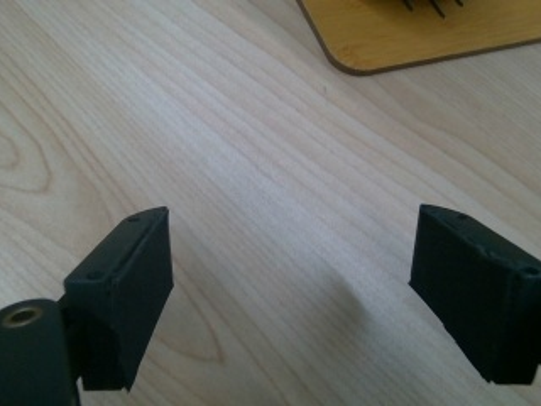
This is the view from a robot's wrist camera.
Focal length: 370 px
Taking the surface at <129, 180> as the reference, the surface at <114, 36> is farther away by 2.2 centimeters.
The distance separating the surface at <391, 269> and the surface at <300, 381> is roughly 4.7 centimeters.
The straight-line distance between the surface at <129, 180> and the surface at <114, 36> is 6.4 centimeters.
